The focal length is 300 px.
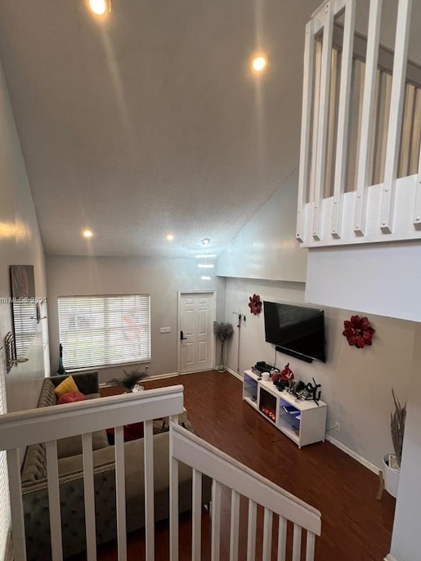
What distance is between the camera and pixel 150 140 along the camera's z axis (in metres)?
3.18

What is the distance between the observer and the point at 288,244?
14.4ft

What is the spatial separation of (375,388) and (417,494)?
1.44 metres

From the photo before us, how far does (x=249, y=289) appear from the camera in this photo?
20.2 ft

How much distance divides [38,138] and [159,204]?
1.61 m

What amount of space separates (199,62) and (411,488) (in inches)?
148

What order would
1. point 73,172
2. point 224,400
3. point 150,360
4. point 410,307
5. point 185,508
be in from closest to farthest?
point 410,307 → point 185,508 → point 73,172 → point 224,400 → point 150,360

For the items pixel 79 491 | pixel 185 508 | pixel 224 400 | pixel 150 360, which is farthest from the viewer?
pixel 150 360

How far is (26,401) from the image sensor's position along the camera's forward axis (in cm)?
272

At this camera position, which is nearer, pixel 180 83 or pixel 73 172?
pixel 180 83

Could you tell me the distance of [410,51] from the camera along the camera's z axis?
275 cm

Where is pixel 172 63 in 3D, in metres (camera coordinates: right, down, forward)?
(-0.32, -1.75, 2.55)

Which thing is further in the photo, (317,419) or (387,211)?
(317,419)

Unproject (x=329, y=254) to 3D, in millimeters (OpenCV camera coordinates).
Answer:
(541, -112, 1398)

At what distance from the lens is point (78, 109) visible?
2.75 m

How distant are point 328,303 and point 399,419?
8.48 feet

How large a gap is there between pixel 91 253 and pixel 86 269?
325 mm

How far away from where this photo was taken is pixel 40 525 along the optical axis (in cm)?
191

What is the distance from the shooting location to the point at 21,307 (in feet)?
8.50

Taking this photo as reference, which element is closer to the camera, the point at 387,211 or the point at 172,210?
the point at 387,211

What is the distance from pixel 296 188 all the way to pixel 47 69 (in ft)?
9.89

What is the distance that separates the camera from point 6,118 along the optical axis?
2330 millimetres

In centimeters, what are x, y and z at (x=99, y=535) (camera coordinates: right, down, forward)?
(-84, 194, 212)
